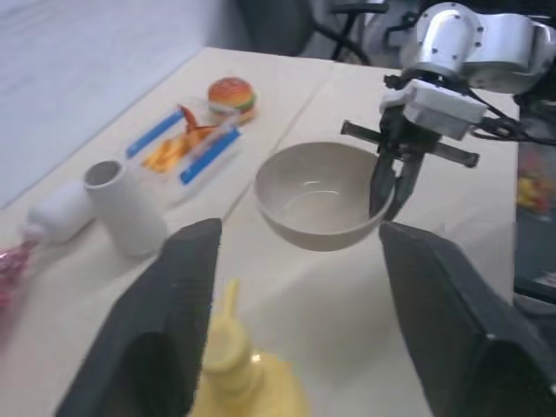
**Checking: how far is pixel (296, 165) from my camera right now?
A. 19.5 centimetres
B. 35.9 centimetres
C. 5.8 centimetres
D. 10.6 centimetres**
B

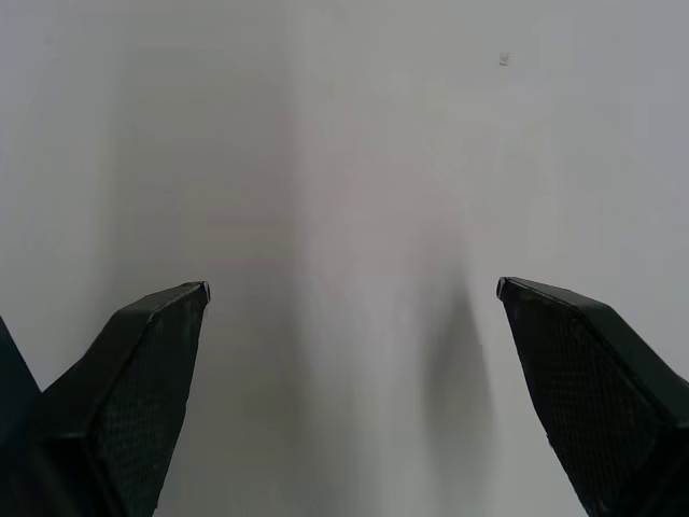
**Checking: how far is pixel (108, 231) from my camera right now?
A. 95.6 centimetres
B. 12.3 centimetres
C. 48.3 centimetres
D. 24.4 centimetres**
B

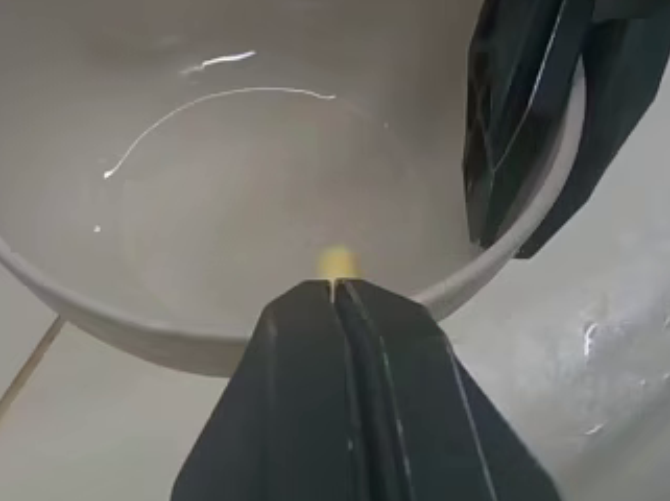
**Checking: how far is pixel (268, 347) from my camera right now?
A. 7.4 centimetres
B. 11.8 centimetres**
A

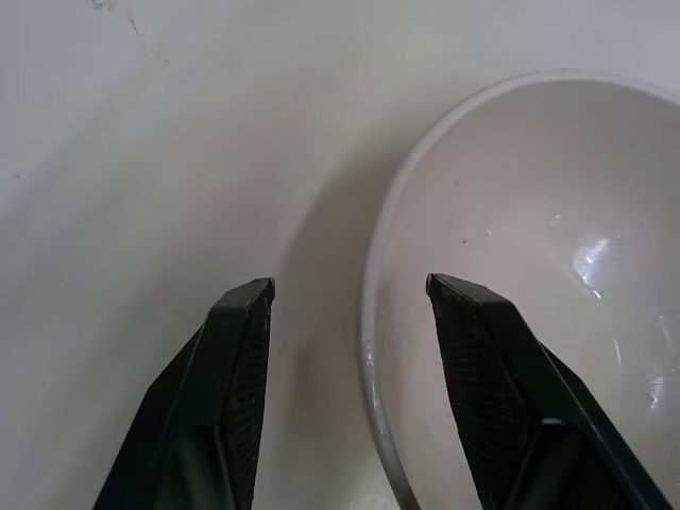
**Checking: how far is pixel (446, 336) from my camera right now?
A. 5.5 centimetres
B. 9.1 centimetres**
B

